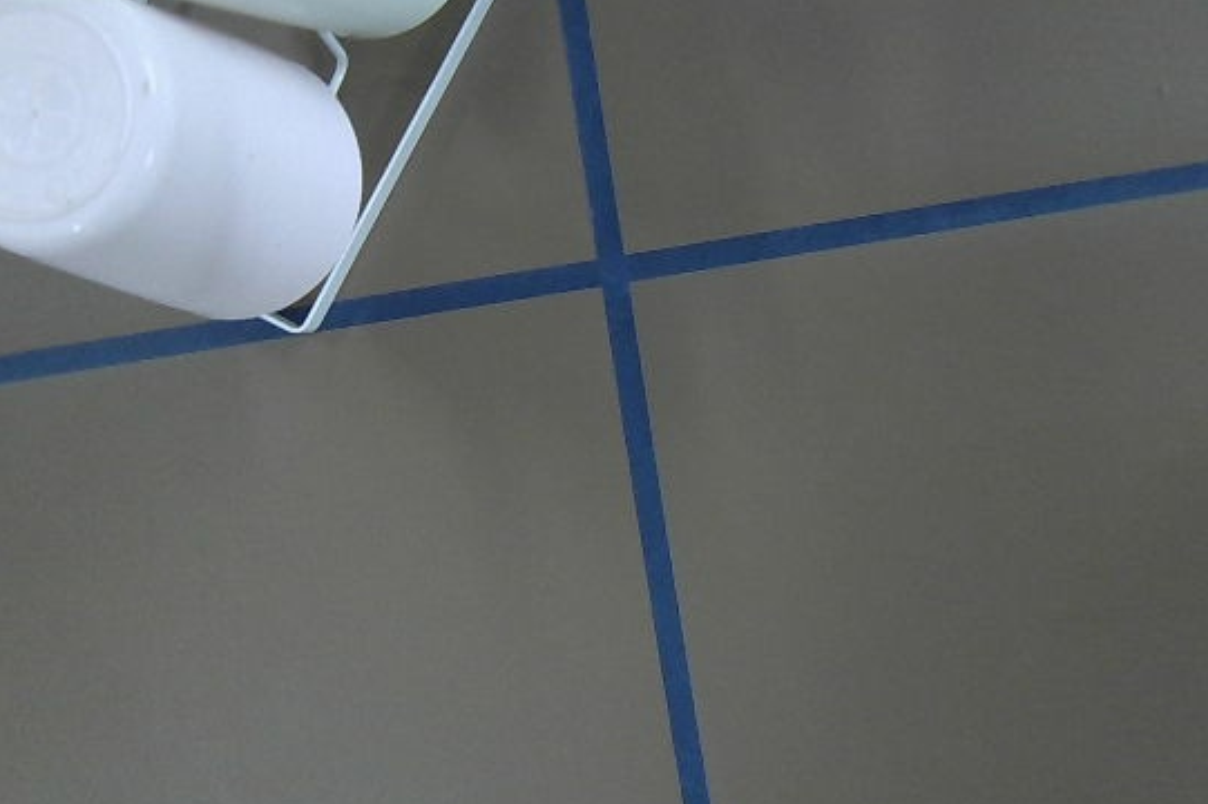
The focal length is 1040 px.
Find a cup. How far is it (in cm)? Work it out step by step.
Position in the image: (119, 144)
Endpoints: (91, 277), (189, 23)
Apparent size = √((189 - 91)² + (277 - 23)²) = 272 px
True size ≈ 6.1 cm
Depth = focal length × true size / apparent size = 1040 × 6.1 / 272 = 23.3 cm
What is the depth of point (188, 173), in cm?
22.6
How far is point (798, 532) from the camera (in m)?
0.381
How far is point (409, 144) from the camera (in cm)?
37.2
